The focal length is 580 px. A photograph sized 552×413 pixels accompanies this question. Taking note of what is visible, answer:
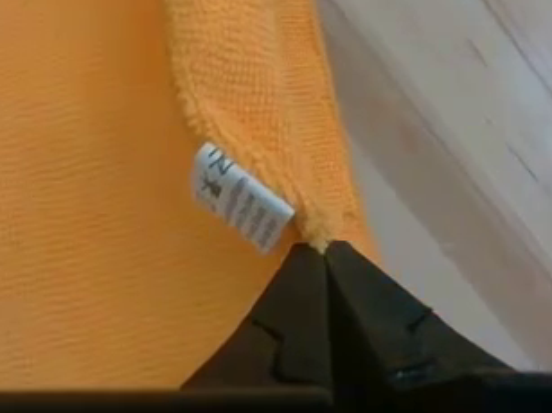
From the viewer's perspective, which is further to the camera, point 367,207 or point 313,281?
point 367,207

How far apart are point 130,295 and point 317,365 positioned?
10.2cm

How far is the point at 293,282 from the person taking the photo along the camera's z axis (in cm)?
8.8

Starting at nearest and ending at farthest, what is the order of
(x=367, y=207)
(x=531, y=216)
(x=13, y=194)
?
(x=13, y=194), (x=367, y=207), (x=531, y=216)

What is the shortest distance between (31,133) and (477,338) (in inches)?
6.51

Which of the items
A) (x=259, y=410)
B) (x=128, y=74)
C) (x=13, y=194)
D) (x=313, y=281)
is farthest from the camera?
(x=128, y=74)

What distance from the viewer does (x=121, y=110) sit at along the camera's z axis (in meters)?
0.165

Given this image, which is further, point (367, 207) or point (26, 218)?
point (367, 207)

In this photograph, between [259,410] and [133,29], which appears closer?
[259,410]

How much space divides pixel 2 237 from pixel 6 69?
0.046 m

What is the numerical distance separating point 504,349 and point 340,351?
0.521 feet

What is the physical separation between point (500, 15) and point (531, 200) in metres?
0.087

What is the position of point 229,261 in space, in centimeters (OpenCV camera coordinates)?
(-1.4, 1.6, 17.2)

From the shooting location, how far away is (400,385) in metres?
0.062

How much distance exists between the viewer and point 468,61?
0.248 meters

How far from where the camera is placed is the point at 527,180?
0.250 meters

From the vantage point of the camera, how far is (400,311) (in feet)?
0.256

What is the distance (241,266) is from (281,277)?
0.085 meters

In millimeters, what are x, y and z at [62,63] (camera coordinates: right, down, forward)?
(-60, -40, 159)

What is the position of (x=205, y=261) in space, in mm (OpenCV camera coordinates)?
(-20, 15, 169)

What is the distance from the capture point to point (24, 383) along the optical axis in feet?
0.460

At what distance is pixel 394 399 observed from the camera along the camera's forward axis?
0.064 meters

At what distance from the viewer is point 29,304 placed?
0.473 ft
